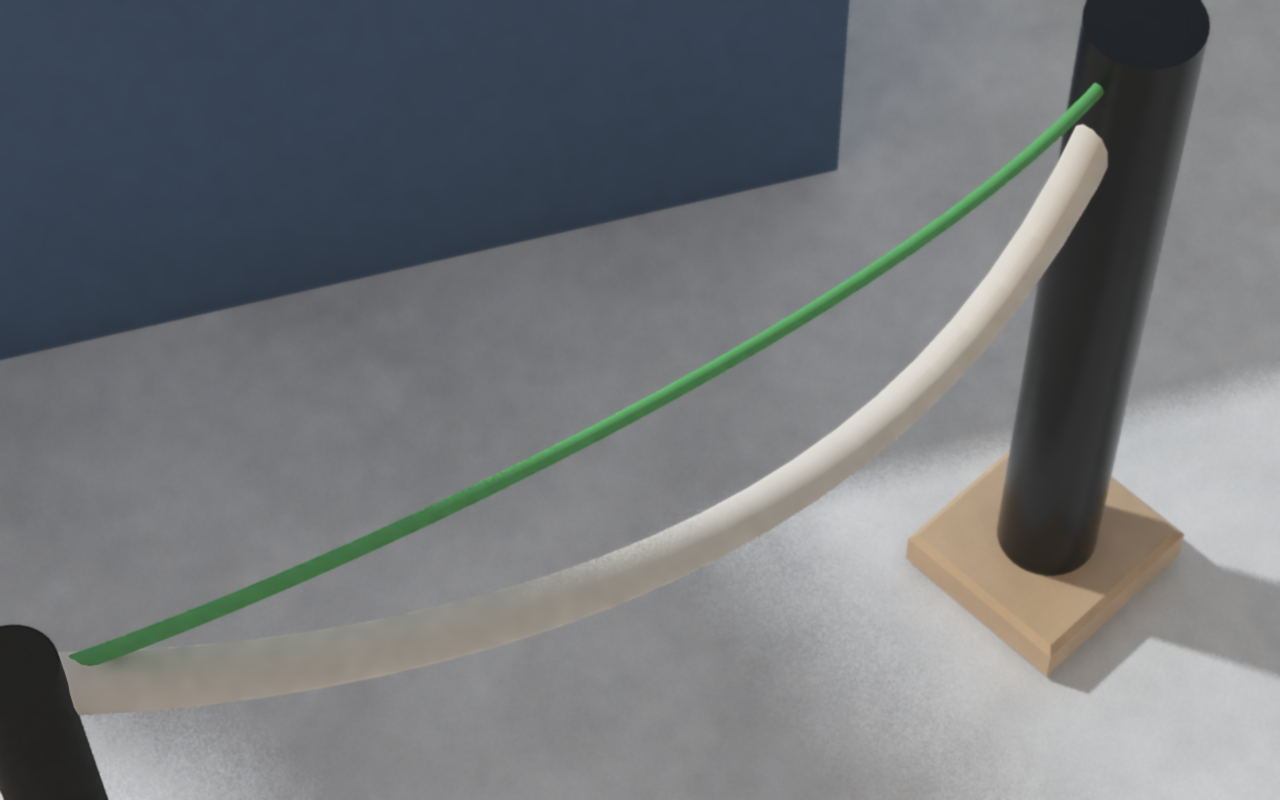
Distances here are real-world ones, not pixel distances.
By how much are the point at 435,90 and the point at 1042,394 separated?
20.7cm

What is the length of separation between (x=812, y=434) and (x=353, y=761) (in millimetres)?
172

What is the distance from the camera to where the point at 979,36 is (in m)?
1.000

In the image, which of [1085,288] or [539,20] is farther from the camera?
[539,20]

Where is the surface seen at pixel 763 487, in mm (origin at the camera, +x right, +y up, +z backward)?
(29, -20, -701)

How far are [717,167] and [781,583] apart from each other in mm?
144

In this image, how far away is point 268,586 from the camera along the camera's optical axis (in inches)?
21.71

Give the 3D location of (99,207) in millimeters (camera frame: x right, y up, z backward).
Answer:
(-158, 56, -885)

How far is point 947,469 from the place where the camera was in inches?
35.64

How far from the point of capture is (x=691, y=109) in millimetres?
924

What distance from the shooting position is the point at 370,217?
92.4 centimetres

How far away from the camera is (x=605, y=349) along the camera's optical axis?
0.931 m

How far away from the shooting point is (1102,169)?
713 millimetres

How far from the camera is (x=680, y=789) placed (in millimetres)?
847

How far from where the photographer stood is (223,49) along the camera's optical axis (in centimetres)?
84.5

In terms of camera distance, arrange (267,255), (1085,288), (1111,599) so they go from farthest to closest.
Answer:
1. (267,255)
2. (1111,599)
3. (1085,288)

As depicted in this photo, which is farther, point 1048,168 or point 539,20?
point 1048,168

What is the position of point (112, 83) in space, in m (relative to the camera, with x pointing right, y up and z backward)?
(-0.147, 0.088, -0.844)

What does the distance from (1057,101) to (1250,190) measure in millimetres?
69

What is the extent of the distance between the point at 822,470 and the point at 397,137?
0.239m

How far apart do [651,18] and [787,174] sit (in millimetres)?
99

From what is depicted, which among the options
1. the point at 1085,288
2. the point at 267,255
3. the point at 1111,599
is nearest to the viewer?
the point at 1085,288
